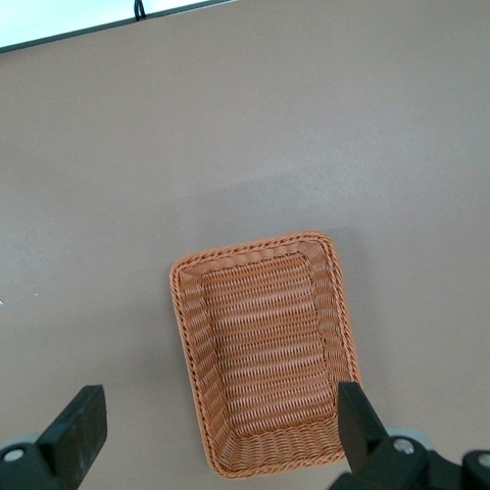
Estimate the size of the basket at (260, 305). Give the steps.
Physical size ≈ 33.8 cm
Edge pixels: (248, 243), (293, 468)
Apparent size = √((293 − 248)² + (468 − 243)²) = 229 px
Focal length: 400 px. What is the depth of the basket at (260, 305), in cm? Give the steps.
Depth = focal length × physical size / apparent size = 400 × 33.8 / 229 = 59.0 cm
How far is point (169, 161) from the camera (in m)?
0.63
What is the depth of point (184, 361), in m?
0.64
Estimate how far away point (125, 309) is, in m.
0.64
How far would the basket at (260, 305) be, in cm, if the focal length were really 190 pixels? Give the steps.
Depth = focal length × physical size / apparent size = 190 × 33.8 / 229 = 28.0 cm
